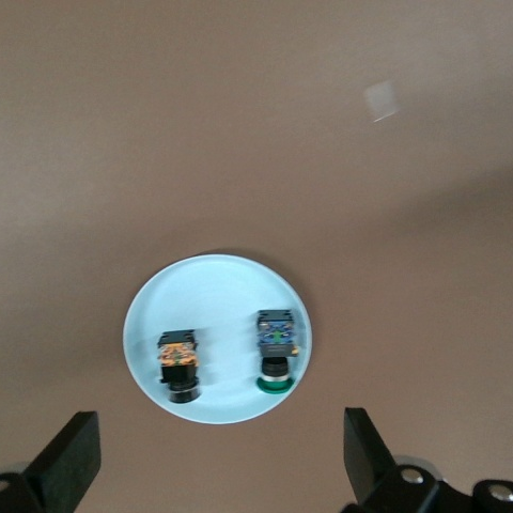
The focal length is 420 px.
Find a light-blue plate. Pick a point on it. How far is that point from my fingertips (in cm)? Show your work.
Where the fingertips would meet: pixel (224, 417), depth: about 16.4 cm
Light-blue plate: pixel (210, 294), depth: about 41.4 cm
Ahead = object depth - fingertip depth = 41.4 - 16.4 = 25.0 cm
Right of the fingertips: about -3.0 cm
Down from the fingertips: about -2.9 cm
Straight-line distance = sqrt(ahead^2 + right^2 + down^2) = sqrt(25.0^2 + (-3.0)^2 + (-2.9)^2) = 25.3 cm
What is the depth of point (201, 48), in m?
0.36
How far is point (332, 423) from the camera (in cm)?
45.8
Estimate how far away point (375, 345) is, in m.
0.43
